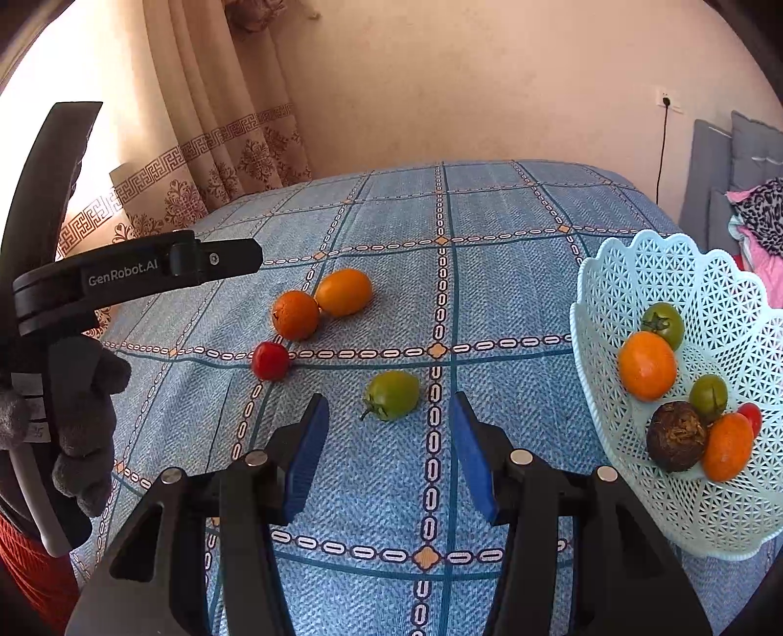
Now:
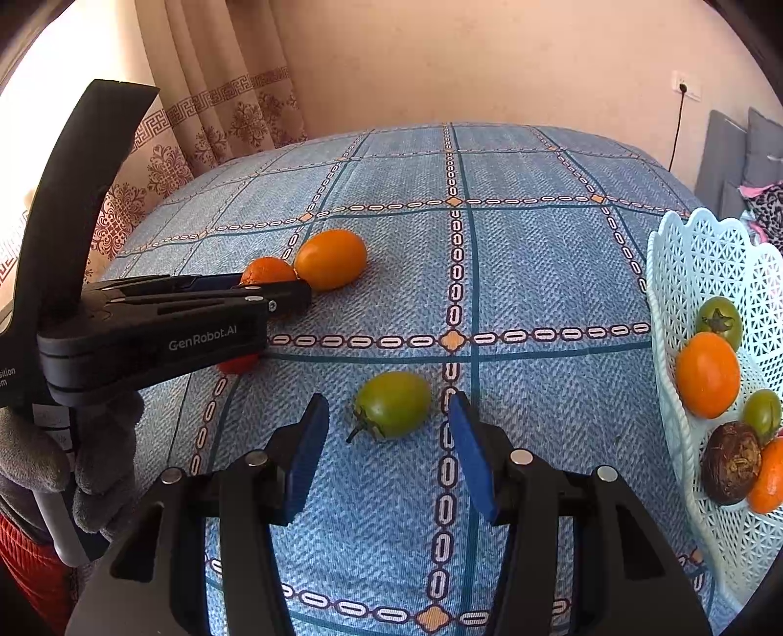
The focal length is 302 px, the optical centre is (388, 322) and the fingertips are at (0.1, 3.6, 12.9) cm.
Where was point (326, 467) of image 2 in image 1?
[344, 443]
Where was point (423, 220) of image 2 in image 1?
[416, 258]
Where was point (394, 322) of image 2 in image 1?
[393, 338]
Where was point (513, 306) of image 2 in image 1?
[484, 323]
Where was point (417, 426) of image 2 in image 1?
[411, 411]
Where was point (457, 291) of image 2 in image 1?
[441, 314]
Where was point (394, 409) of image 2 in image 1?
[393, 395]
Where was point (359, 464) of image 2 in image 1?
[369, 439]
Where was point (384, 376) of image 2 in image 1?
[386, 377]
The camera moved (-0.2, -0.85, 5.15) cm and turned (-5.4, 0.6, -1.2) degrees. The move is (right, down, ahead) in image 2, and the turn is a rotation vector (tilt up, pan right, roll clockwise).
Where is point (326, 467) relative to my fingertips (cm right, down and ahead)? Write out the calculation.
Match in image 1: (344, 443)
Lens distortion: noticeable, but triangulation still works here
With the camera's turn undone = (344, 443) rotated by (5.4, -0.6, 1.2) degrees = (340, 410)
Disparity in y = 410 - 467 = -57 px
Pixels from centre = 410 - 322 = 88 px
Depth = (focal length × move down - pixels from centre × move ahead) / disparity = (302 × (-0.85) - 88 × 5.15) / (-57) = (-256.7 - 453.2) / (-57) = -709.9 / (-57) = 12.5 cm
Right of the camera ≈ -2.8 cm
Down from the camera ≈ 6.6 cm
Offset = (right, down, depth) - fingertips = (-2.8, 6.6, 12.5) - (0.1, 3.6, 12.9) = (-2.9, 3.0, -0.4) cm
Is that point where the fingertips would close? no
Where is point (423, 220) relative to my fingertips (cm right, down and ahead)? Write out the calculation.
Match in image 1: (416, 258)
Lens distortion: small
With the camera's turn undone = (416, 258) rotated by (5.4, -0.6, 1.2) degrees = (415, 228)
Disparity in x = 415 - 423 = -8 px, too small to triangulate
Depth by eye ≈ 21.1 cm
Right of the camera ≈ 2.6 cm
Down from the camera ≈ -7.5 cm
Offset = (right, down, depth) - fingertips = (2.6, -7.5, 21.1) - (0.1, 3.6, 12.9) = (2.5, -11.1, 8.2) cm
Is that point where the fingertips would close? no
